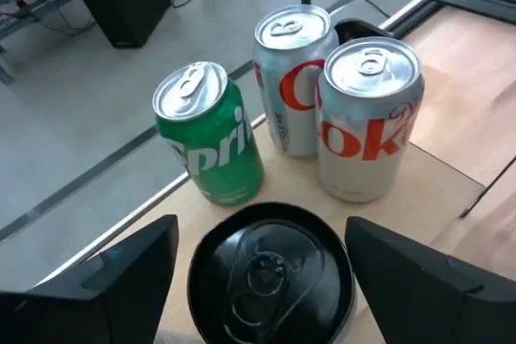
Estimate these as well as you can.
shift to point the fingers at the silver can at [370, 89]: right 67 millimetres and up 41 millimetres
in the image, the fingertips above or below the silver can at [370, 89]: below
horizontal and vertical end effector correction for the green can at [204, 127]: left 30 millimetres and up 15 millimetres
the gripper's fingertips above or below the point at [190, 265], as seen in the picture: above
